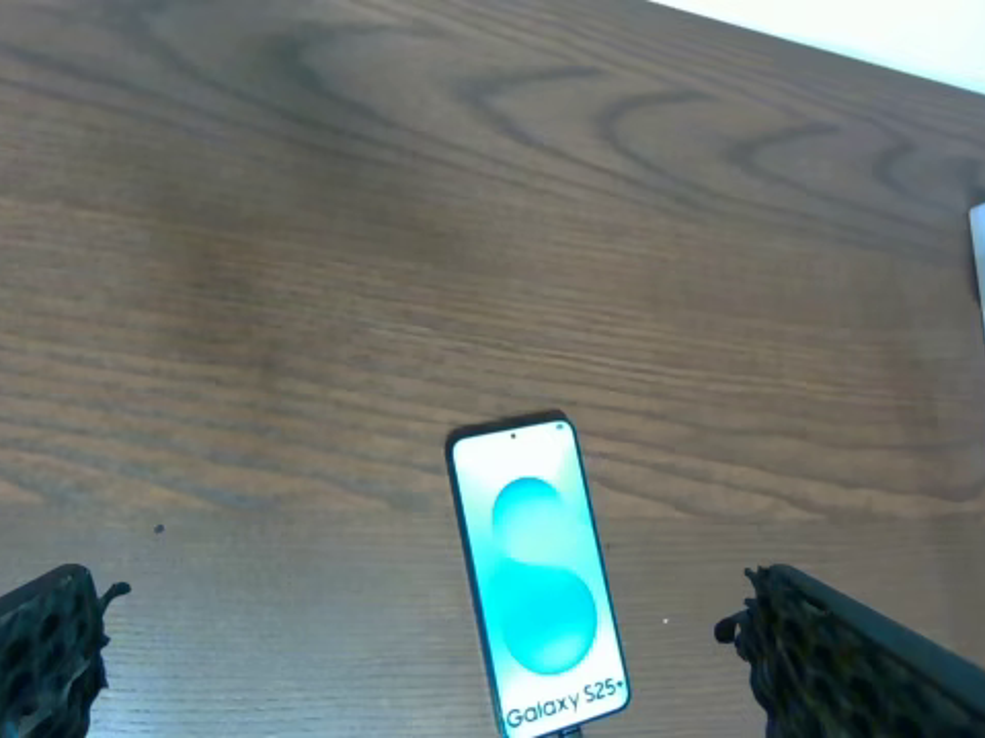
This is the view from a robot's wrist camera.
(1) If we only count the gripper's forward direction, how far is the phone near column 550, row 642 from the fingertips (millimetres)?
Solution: The phone near column 550, row 642: 176 mm.
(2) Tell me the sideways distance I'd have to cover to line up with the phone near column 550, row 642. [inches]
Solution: 2.7 in to the right.
